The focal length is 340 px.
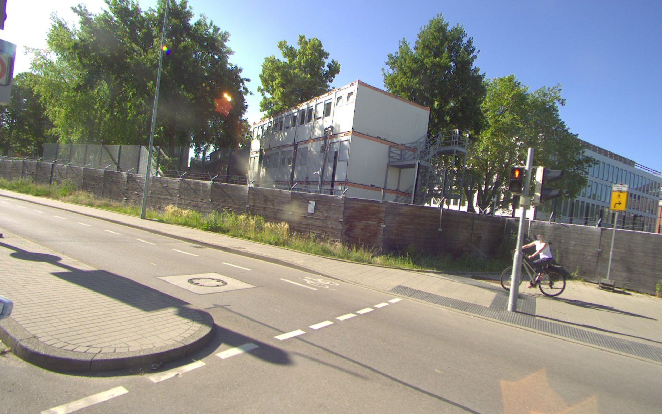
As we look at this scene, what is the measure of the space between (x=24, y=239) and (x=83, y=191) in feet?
54.5

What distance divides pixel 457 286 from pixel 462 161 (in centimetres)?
2454

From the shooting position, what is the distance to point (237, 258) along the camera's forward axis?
9.52m

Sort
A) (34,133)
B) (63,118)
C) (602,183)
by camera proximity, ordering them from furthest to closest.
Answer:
(602,183), (34,133), (63,118)

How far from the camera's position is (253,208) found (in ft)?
48.6

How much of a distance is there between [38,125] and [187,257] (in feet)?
226

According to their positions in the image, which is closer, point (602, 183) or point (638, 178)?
point (602, 183)

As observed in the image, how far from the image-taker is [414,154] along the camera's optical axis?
19.1m

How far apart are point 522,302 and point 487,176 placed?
130 ft

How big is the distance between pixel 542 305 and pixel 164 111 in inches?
1114

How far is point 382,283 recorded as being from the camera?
28.3ft

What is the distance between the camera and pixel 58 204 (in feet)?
58.0

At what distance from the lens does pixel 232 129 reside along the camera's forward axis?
28.3 m

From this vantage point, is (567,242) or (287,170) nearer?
(567,242)

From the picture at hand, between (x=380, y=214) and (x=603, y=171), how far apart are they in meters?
70.7

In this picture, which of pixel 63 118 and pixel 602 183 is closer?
pixel 63 118

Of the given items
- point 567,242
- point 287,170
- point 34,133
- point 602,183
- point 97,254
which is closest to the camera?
point 97,254

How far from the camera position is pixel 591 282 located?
13209 mm

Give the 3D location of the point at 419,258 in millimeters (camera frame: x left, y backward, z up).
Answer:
(-3139, -12340, -1475)

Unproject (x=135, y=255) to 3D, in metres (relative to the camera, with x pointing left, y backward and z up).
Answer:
(4.65, -8.04, -0.88)

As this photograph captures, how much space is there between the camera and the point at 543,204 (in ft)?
24.1

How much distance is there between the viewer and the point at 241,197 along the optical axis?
15223 mm

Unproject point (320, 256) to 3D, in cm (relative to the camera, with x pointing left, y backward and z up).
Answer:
(40, -1099, -127)
